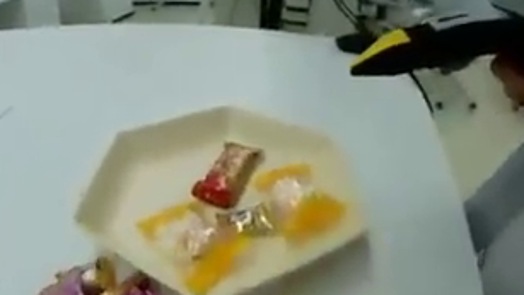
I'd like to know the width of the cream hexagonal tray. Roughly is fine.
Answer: Around 8 inches.
